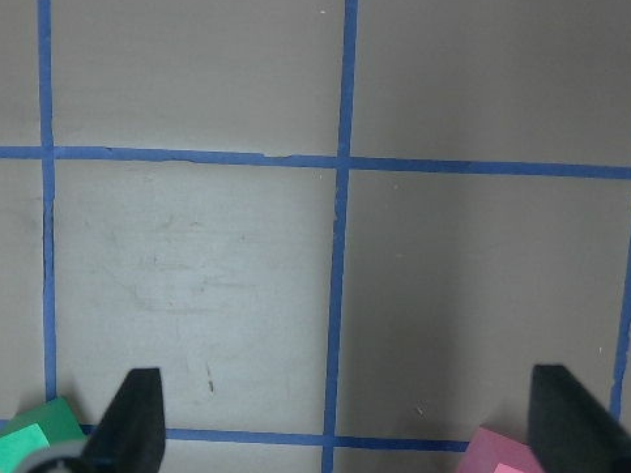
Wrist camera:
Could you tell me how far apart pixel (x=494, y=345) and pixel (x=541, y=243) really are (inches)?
3.6

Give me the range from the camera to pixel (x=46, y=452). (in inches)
18.6

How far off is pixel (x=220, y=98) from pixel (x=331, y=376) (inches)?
9.7

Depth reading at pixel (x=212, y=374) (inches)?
20.4

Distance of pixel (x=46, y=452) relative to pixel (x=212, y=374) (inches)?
5.5

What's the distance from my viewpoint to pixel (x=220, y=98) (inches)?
18.9

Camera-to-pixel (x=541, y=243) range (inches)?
19.6

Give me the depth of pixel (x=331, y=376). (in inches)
20.4

